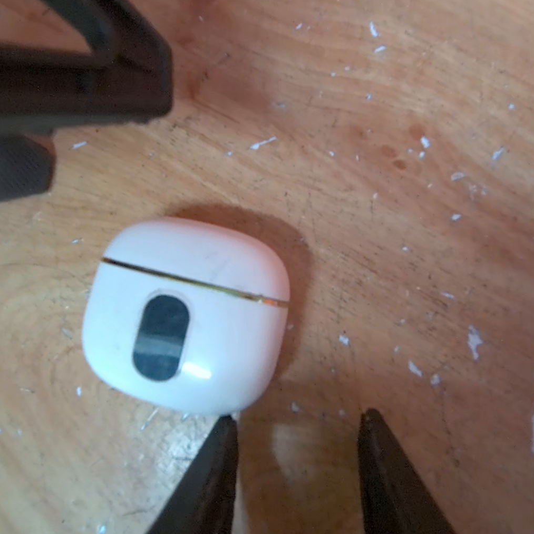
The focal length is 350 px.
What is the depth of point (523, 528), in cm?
9.0
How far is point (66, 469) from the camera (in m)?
0.106
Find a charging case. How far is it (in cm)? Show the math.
Location: (185, 314)
Edge pixels: (91, 291), (281, 339)
Size in the image = √((281 - 91)² + (339 - 291)²) = 196 px
True size ≈ 5.2 cm
Depth = focal length × true size / size in the image = 350 × 5.2 / 196 = 9.3 cm
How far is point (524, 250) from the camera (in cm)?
10.4
